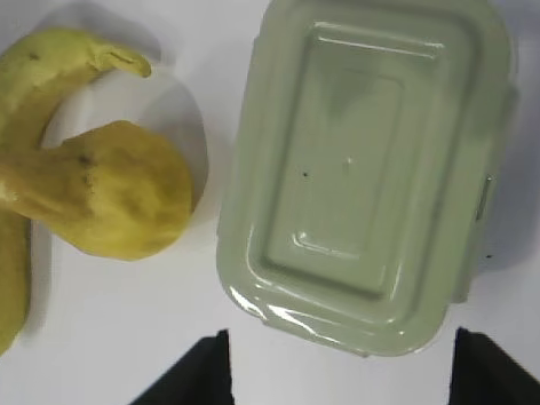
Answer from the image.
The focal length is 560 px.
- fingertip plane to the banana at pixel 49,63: 20.7 centimeters
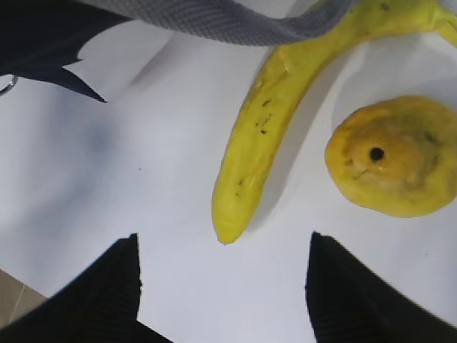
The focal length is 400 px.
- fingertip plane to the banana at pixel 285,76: 13.2 centimeters
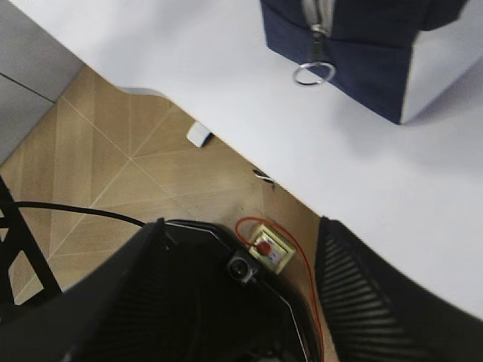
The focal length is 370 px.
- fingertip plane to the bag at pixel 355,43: 14.3 centimeters
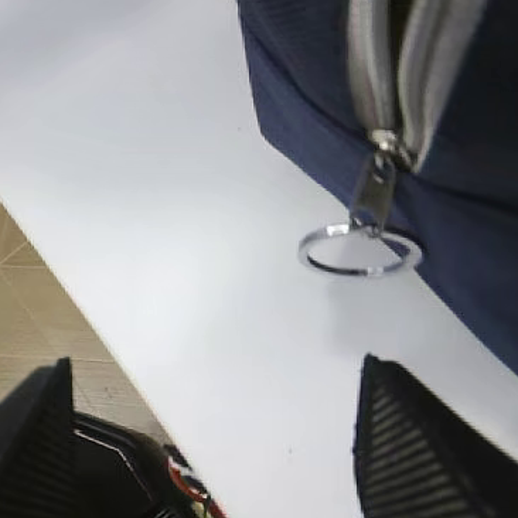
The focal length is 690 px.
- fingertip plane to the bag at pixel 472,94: 1.7 centimeters
